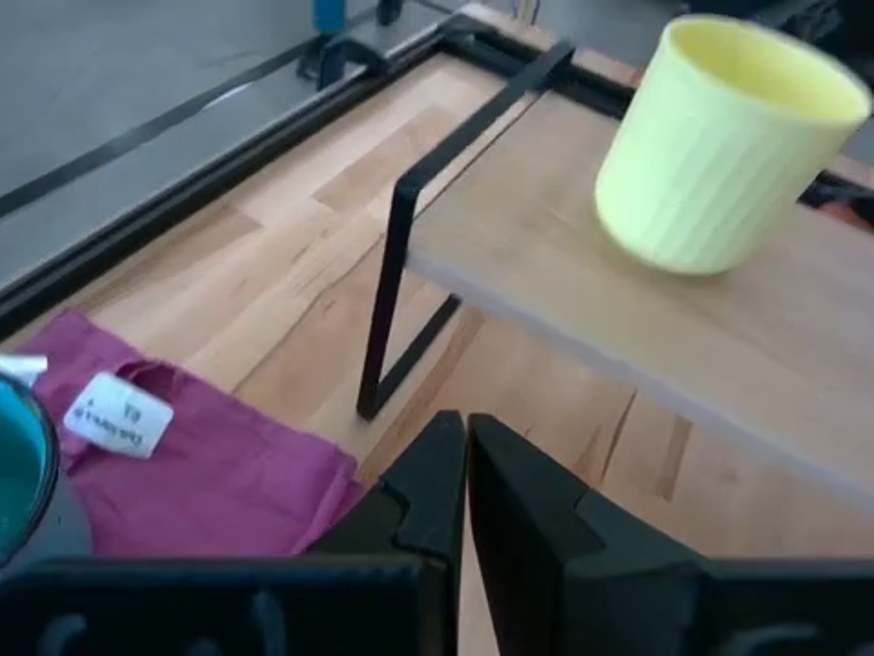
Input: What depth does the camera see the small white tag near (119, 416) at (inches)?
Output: 13.6 inches
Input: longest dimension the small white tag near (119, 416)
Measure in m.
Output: 0.056 metres
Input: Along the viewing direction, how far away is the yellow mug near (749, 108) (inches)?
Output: 8.6 inches
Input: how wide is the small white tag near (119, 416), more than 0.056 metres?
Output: no
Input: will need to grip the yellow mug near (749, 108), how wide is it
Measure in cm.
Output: 8.0 centimetres
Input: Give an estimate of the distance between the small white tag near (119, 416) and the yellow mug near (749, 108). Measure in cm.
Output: 35.2 centimetres
